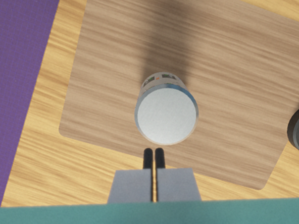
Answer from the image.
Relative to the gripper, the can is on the right.
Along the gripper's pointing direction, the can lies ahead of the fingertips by 118 mm.
